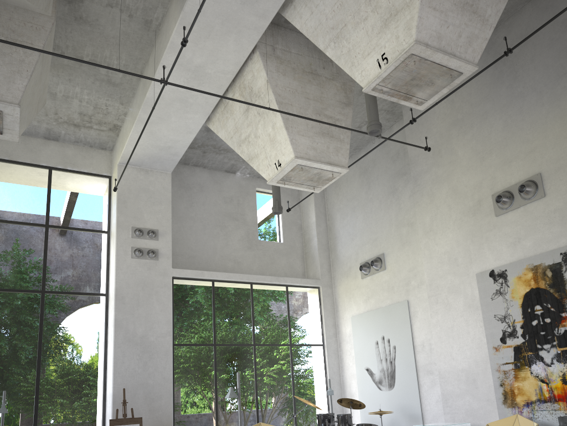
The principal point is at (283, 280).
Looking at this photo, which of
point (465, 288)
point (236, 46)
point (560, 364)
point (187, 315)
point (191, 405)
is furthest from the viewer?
point (191, 405)

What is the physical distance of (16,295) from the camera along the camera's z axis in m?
23.7

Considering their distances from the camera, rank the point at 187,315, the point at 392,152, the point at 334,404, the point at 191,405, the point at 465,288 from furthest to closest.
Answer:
the point at 191,405 → the point at 187,315 → the point at 334,404 → the point at 392,152 → the point at 465,288

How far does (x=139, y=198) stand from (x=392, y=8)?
8.21 m

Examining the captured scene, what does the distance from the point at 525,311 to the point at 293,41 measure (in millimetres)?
6635

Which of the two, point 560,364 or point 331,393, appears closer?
point 560,364

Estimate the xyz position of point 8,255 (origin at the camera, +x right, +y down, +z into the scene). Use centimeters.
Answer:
(-1441, -133, 2549)

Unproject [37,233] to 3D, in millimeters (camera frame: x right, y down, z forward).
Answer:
(-14943, -2880, 29528)

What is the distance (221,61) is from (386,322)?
736 centimetres

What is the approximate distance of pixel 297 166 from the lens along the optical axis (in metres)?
8.95

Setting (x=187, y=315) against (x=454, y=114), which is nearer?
(x=454, y=114)

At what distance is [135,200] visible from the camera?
12.5 meters

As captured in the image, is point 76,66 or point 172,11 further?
point 76,66

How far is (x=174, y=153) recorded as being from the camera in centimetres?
1222

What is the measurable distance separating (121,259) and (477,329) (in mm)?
8313

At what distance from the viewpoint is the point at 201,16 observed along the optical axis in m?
7.99

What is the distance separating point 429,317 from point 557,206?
3907 millimetres

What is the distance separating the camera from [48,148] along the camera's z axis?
1258 centimetres

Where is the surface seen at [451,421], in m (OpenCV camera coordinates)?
(3.47, 2.91, 10.04)

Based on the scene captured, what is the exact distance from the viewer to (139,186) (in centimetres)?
1268

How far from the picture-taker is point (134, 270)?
12.1 m

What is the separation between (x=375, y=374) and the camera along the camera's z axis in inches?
507

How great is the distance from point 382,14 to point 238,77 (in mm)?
3808
